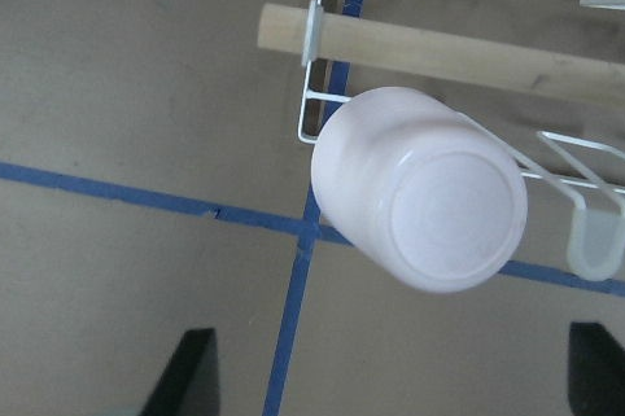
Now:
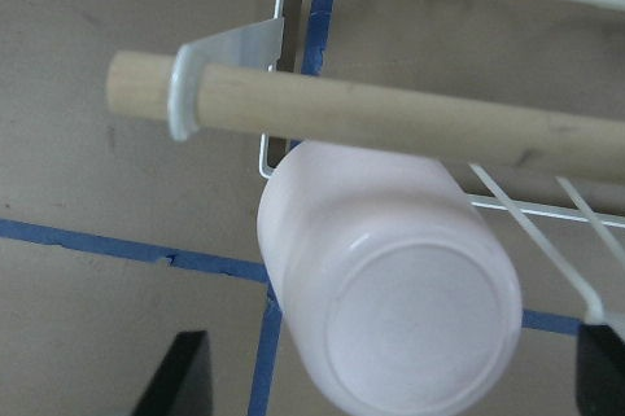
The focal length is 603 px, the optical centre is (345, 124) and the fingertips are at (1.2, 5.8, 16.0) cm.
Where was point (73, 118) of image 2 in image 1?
[139, 89]
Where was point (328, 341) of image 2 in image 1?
[392, 223]
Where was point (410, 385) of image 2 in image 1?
[447, 257]
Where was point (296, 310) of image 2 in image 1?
[365, 206]
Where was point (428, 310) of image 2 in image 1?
[462, 201]
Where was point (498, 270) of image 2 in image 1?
[512, 175]
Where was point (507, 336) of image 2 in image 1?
[517, 223]
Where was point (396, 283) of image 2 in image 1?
[440, 181]
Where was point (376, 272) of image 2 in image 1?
[426, 172]
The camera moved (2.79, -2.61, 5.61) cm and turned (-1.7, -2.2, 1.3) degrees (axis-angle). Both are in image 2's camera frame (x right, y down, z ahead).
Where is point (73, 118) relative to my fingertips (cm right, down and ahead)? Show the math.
Same point in image 1: (139, 89)
Lens distortion: small
Without the rotation = (139, 89) rotated by (1.7, 2.2, -1.3) degrees = (163, 76)
Shift in x = 163 - 73 = 90 px
Pixels from centre = 163 - 345 = -182 px
Depth = (focal length * move right - pixels from centre * move ahead) / shift = (603 * 2.79 - (-182) * 5.61) / 90 = (1682.37 - (-1021.02)) / 90 = 2703.39 / 90 = 30.0 cm
Right of the camera = (x - centre x) * depth / focal length = (73 - 345) * 30.0 / 603 = -13.5 cm
Down from the camera = (y - centre y) * depth / focal length = (118 - 124) * 30.0 / 603 = -0.3 cm
From the fingertips = (right, down, depth) - fingertips = (-13.5, -0.3, 30.0) - (1.2, 5.8, 16.0) = (-14.7, -6.1, 14.0) cm
Would closing now pinch that exact spot? no
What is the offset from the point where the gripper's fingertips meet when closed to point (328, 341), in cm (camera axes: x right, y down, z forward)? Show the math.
Same point in image 1: (392, 223)
Lens distortion: small
Without the rotation = (392, 223) rotated by (1.7, 2.2, -1.3) degrees = (417, 204)
Shift in y = 204 - 341 = -137 px
Pixels from centre = 204 - 124 = 80 px
Depth = (focal length * move down - pixels from centre * move ahead) / shift = (603 * (-2.61) - 80 * 5.61) / (-137) = (-1573.83 - 448.8) / (-137) = -2022.63 / (-137) = 14.8 cm
Right of the camera = (x - centre x) * depth / focal length = (328 - 345) * 14.8 / 603 = -0.4 cm
Down from the camera = (y - centre y) * depth / focal length = (341 - 124) * 14.8 / 603 = 5.3 cm
From the fingertips = (right, down, depth) - fingertips = (-0.4, 5.3, 14.8) - (1.2, 5.8, 16.0) = (-1.6, -0.5, -1.2) cm
Would closing now pinch that exact spot? yes
